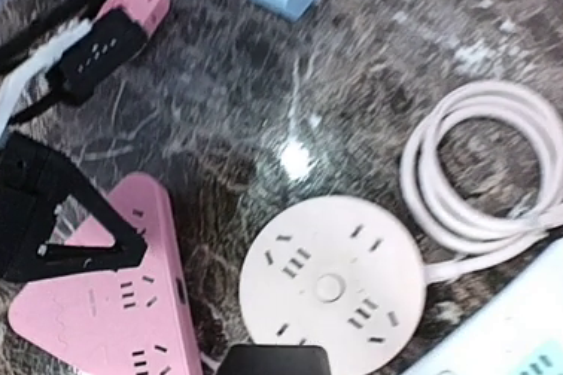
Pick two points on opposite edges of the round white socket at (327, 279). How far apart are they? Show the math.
True size ≈ 9.8 cm
Endpoints: (254, 244), (417, 322)
Size in pixels = √((417 − 254)² + (322 − 244)²) = 181 px
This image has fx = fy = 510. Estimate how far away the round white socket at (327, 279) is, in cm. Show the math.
Depth = focal length × true size ÷ size in pixels = 510 × 9.8 ÷ 181 = 27.6 cm
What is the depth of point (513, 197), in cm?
27.3
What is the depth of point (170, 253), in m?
0.299
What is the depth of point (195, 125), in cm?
34.8
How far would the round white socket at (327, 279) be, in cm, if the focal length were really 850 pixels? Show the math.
Depth = focal length × true size ÷ size in pixels = 850 × 9.8 ÷ 181 = 46.0 cm
